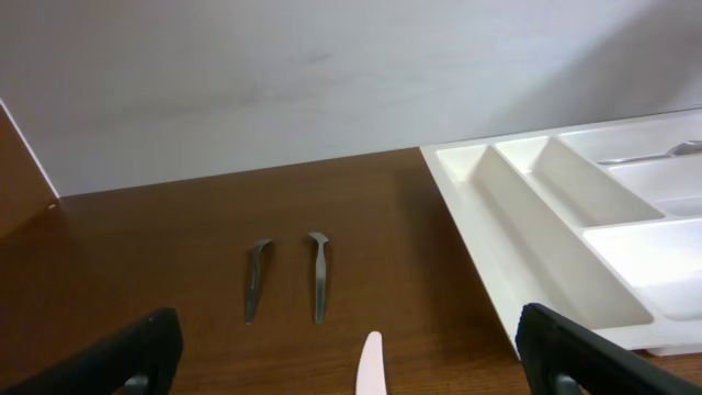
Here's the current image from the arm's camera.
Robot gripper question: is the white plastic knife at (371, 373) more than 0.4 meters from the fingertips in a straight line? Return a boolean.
False
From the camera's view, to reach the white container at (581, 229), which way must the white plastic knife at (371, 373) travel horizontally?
right
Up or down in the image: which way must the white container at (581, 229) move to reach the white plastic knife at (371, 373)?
down
